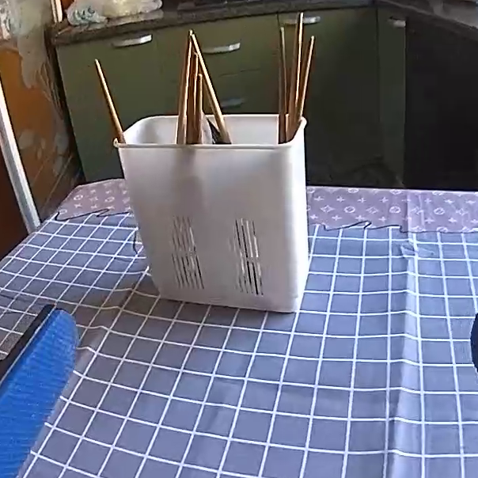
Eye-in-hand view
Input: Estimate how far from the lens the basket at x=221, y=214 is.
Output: around 36.9cm
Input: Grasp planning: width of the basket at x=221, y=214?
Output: around 14.1cm
